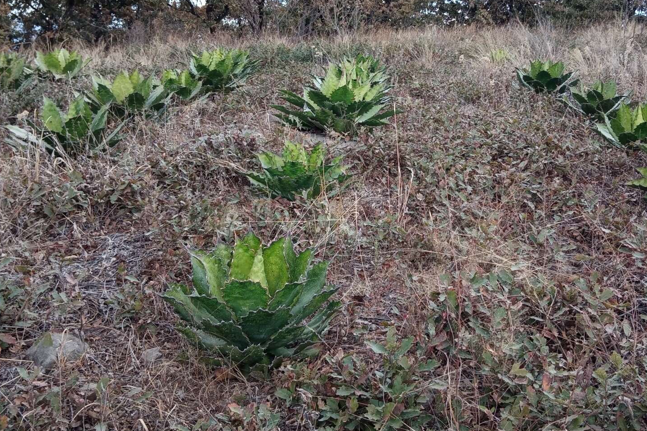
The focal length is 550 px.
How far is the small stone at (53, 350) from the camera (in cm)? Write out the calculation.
Edges: (26, 357), (81, 340)
True size ≈ 20.6 cm
Size in the image = √((81 − 26)² + (357 − 340)²) = 58 px
Distance from the camera = focal length × true size ÷ size in the image = 550 × 20.6 ÷ 58 = 195.3 cm
